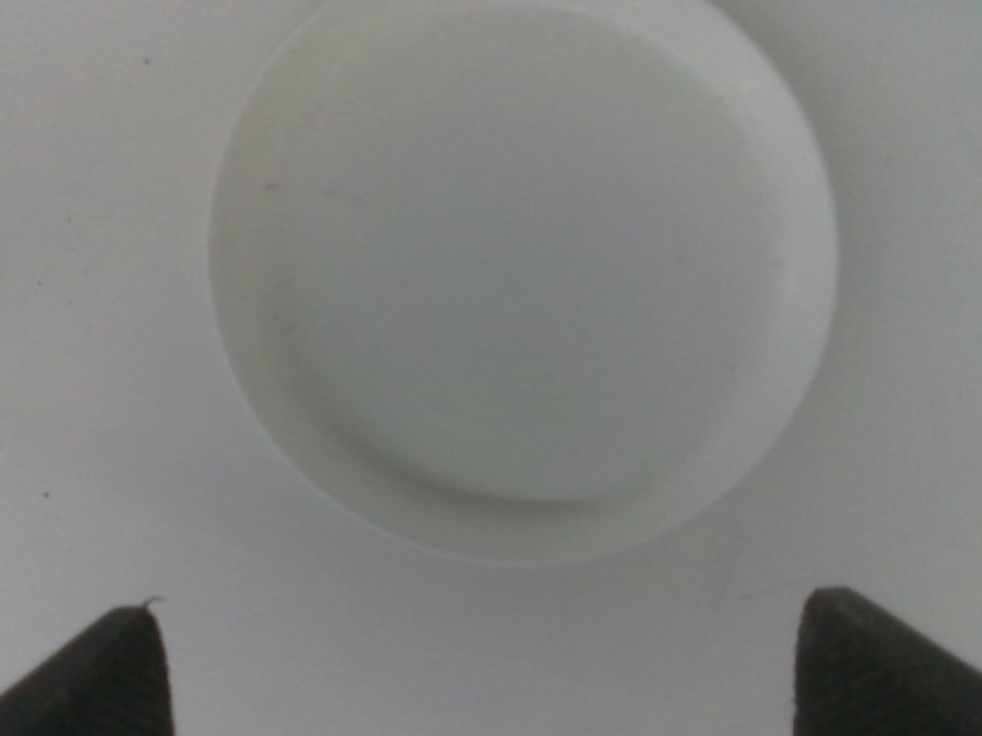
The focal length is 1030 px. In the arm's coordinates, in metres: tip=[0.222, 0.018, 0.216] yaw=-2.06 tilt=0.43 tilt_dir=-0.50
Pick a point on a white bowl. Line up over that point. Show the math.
White bowl: pixel (523, 269)
Where the gripper would land: (474, 537)
Error right in the image ≈ 0.019 m
Error up in the image ≈ 0.080 m
Image right, in the arm's axes = (cos(yaw), sin(yaw)) = (cos(-2.06), sin(-2.06)) = (-0.470, -0.883)
Image up, in the arm's axes = (-sin(yaw), cos(yaw)) = (0.883, -0.470)
Move = error right × image right + error up × image up = 0.019 × (-0.470, -0.883) + 0.080 × (0.883, -0.470) = (0.062, -0.054) m
New position = tip + move = (0.222, 0.018) + (0.062, -0.054) = (0.284, -0.036) m
Distance to move = √(0.062² + (-0.054)²) = 0.082 m
Lined up already (within 0.02 m)? 0.082 ≥ 0.02, so no
